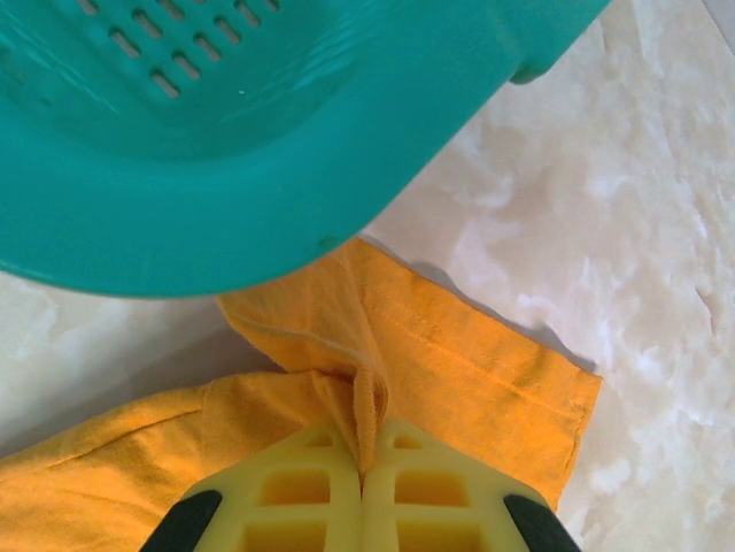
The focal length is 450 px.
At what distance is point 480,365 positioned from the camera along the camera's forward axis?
6.93 inches

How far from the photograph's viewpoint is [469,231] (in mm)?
181

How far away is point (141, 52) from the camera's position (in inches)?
5.26

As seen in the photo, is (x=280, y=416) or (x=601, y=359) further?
(x=601, y=359)

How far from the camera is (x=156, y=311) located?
14.0cm

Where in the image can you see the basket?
(230, 173)

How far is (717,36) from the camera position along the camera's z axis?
233 mm

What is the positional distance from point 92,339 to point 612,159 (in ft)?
0.734

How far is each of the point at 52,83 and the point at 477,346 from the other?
0.160m

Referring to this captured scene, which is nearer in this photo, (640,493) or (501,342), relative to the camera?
(501,342)

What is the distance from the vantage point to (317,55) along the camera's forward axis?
0.485 feet

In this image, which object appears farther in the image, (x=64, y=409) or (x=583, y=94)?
(x=583, y=94)

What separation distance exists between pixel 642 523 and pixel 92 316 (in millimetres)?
260

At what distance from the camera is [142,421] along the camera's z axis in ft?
0.432

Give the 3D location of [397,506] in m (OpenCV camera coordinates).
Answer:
(0.005, 0.031, 0.062)

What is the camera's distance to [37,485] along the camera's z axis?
4.86 inches

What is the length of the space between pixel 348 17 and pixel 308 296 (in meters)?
0.096

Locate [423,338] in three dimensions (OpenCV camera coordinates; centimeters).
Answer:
(2.3, 2.2, 16.7)
